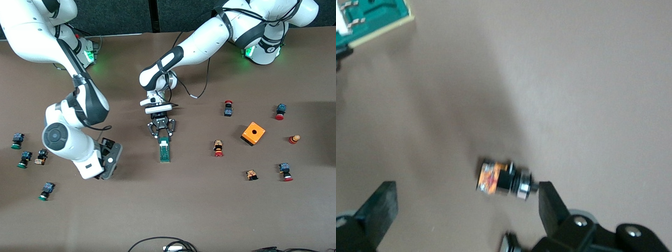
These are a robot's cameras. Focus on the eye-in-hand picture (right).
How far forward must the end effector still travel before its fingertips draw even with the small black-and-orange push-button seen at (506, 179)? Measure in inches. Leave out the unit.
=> 5.2
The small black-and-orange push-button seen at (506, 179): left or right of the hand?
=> right
